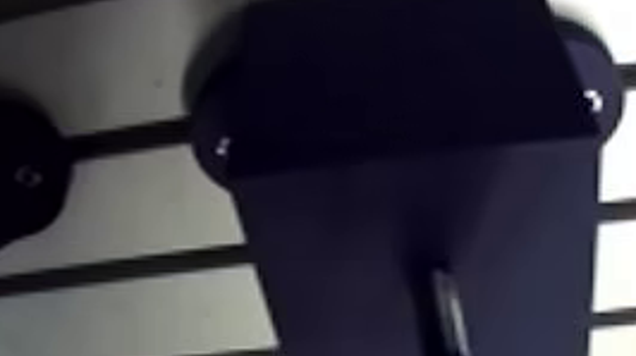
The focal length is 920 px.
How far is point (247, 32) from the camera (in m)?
0.219
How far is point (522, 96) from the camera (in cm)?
17.8
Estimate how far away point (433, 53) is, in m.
0.194
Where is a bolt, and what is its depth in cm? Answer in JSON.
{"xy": [448, 318], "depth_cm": 18.5}
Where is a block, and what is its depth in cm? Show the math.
Location: (395, 120)
Edges: (233, 202), (599, 163)
Size in the image = sqrt((599 - 233)**2 + (202 - 163)**2) = 368 px
Physical size ~ 7.4 cm
Depth = focal length * physical size / size in the image = 920 * 7.4 / 368 = 18.5 cm
